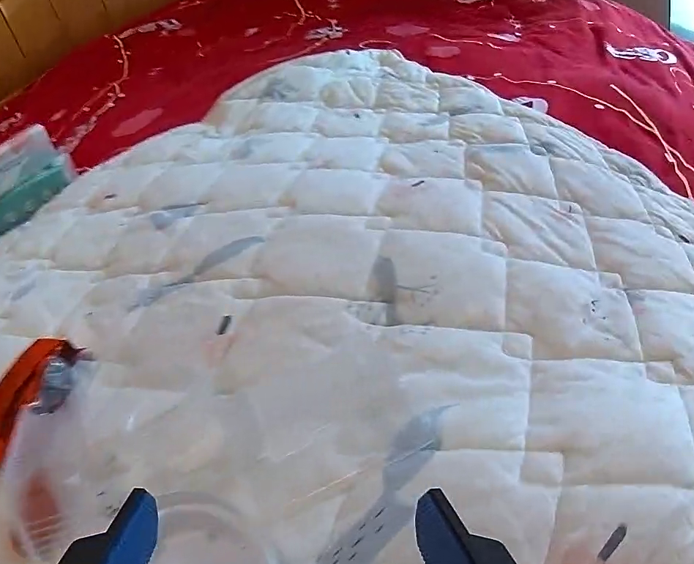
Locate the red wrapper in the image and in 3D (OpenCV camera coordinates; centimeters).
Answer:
(13, 395), at (-18.7, 5.6, 19.7)

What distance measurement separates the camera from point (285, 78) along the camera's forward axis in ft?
1.781

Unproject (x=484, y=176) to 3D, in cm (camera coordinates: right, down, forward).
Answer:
(10.8, -8.5, 33.7)

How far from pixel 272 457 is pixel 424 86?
482mm

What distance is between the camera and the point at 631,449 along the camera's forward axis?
14.2cm

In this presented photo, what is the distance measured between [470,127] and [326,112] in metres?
0.165

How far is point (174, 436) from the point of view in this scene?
199 millimetres

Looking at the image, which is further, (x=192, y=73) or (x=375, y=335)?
(x=192, y=73)

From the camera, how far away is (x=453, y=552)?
8.1 cm

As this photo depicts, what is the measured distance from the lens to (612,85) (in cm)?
50.4

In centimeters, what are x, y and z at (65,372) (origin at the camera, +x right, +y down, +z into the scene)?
(-16.6, 4.7, 22.6)

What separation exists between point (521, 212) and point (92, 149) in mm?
591

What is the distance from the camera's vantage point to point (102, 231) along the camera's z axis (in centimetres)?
36.5

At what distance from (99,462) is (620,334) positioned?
28.0 centimetres

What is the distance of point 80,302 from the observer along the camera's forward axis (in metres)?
0.297

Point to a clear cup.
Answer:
(50, 469)

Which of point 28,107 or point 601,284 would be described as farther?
point 28,107

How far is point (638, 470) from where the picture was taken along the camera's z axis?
13.3cm

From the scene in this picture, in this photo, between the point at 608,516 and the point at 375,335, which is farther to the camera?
the point at 375,335
